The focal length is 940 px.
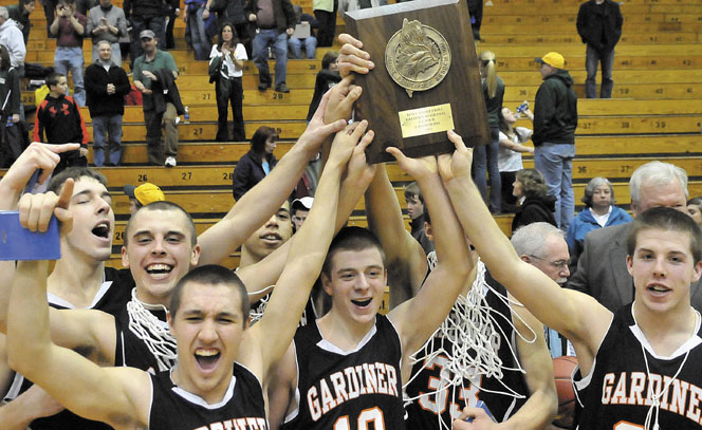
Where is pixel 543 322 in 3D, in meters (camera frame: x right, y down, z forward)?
(0.65, 0.36, 3.14)

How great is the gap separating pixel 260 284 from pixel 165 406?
2.82 ft

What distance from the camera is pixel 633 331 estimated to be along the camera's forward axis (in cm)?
303

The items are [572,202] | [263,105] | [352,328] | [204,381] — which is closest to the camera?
[204,381]

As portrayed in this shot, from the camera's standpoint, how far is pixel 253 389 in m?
2.83

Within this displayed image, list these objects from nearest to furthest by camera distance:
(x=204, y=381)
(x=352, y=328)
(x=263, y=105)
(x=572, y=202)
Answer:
(x=204, y=381) → (x=352, y=328) → (x=572, y=202) → (x=263, y=105)

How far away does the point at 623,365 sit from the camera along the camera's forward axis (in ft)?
9.81

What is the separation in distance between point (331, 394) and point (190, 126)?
959 cm

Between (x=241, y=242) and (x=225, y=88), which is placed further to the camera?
(x=225, y=88)

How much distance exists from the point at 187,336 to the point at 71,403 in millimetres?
358

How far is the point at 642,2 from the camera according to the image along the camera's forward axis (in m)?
18.5

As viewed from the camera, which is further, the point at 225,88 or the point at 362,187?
the point at 225,88

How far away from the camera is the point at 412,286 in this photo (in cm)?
363

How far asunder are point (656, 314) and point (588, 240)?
1120mm

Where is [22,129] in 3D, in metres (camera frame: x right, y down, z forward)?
(-3.89, -1.01, 11.16)

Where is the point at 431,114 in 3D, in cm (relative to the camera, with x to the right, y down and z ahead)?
(28, -34, 320)

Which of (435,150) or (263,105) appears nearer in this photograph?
(435,150)

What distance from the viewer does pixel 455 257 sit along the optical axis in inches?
126

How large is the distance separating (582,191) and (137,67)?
18.0 ft

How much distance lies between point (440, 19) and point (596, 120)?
34.5 ft

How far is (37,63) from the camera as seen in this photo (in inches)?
545

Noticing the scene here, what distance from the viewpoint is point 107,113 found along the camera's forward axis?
35.6 feet

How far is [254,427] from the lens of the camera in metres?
2.76
